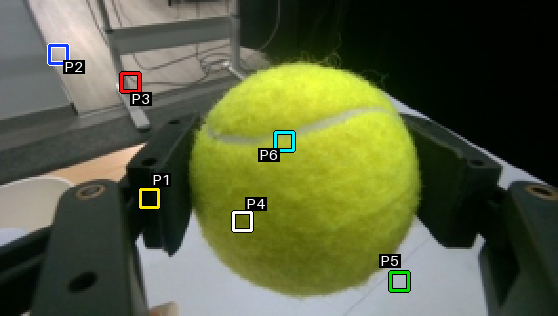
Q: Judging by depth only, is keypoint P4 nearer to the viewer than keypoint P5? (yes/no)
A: Yes.
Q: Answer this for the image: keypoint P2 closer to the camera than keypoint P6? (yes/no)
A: No.
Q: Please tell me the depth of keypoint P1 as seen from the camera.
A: About 0.078 m.
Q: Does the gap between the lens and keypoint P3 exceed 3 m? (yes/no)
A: No.
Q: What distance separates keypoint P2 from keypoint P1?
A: About 2.685 m.
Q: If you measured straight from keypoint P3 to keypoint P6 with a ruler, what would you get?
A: About 2.139 m.
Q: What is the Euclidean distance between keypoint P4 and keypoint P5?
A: About 0.324 m.
